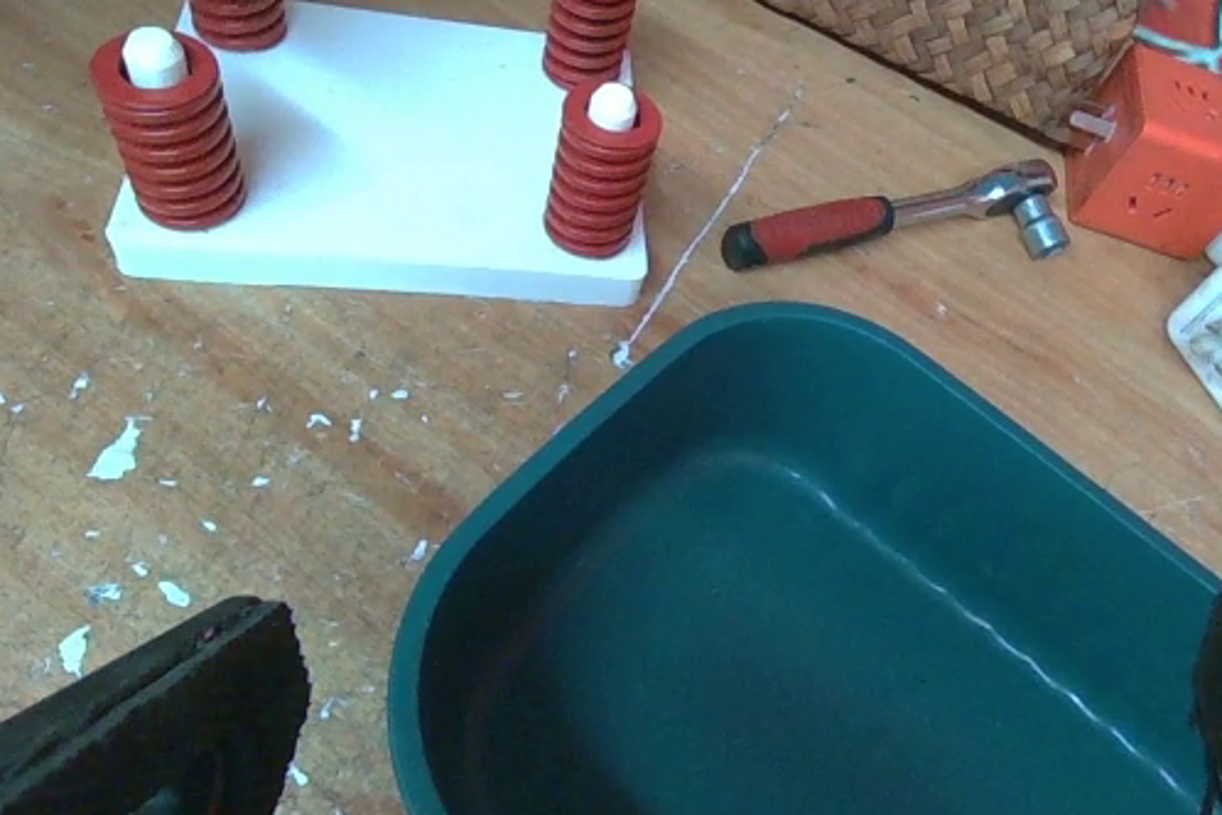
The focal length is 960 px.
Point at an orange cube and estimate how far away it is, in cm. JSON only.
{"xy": [1154, 141], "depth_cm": 37.3}
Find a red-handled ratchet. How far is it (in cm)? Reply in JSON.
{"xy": [884, 222], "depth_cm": 35.9}
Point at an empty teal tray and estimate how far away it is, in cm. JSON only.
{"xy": [526, 538], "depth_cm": 22.1}
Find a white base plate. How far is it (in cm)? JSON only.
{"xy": [384, 155], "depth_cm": 31.6}
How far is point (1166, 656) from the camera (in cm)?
25.2
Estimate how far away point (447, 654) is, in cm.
20.7
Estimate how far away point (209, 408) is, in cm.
26.5
